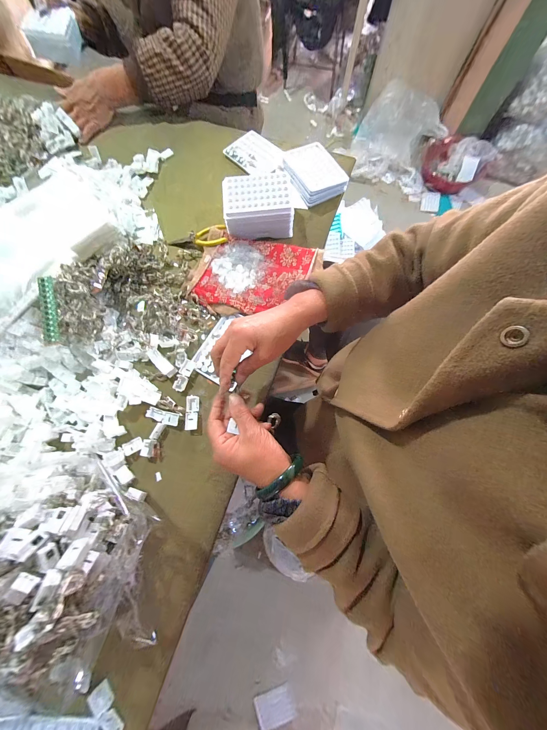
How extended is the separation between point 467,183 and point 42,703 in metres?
2.187

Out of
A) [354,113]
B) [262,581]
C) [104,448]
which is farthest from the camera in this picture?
[354,113]

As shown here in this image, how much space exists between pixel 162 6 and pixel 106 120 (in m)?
0.243

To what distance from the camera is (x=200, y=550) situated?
34.2 centimetres

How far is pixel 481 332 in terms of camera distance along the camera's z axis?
0.134 meters

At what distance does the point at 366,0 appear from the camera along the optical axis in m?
1.424

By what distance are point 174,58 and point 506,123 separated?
1.613m

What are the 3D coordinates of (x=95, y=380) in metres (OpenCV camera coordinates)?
(-0.290, 0.025, 0.384)

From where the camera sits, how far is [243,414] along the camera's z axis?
0.290 m

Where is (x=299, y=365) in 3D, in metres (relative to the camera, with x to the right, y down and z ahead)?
(0.101, 0.002, 0.915)

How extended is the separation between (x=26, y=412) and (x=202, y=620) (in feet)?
3.214

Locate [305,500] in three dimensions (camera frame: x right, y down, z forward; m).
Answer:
(0.035, 0.147, 0.255)

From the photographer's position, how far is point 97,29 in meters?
0.636

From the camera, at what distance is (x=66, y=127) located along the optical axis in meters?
0.545

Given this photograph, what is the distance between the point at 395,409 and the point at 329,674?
1.204 m

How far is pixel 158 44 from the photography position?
0.493 meters

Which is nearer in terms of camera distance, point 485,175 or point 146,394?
point 146,394

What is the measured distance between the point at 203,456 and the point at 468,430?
0.344 meters

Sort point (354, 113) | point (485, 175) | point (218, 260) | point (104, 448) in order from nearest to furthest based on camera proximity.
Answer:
point (104, 448)
point (218, 260)
point (485, 175)
point (354, 113)

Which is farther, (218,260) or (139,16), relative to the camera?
(139,16)

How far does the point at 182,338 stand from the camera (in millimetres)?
419

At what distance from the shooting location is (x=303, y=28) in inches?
51.40
